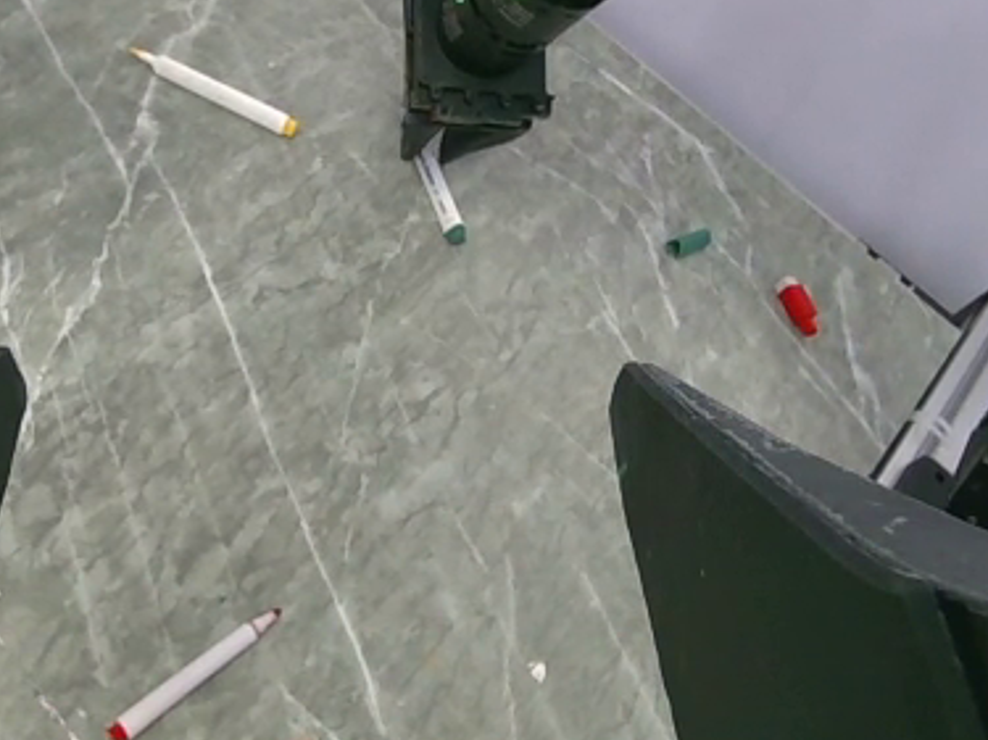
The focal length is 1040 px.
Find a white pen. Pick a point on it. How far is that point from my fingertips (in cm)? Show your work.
Where the fingertips would meet: pixel (313, 382), depth ~ 14.9 cm
White pen: pixel (248, 633), depth ~ 43.9 cm
Forward = object depth - fingertip depth = 43.9 - 14.9 = 29.0 cm
Right of the fingertips ~ -3.9 cm
Down from the fingertips ~ 14.2 cm
Straight-line distance = sqrt(forward**2 + right**2 + down**2) = sqrt(29.0**2 + (-3.9)**2 + 14.2**2) = 32.5 cm
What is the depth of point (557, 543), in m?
0.52
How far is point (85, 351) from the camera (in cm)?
50.4
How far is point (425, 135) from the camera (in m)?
0.59
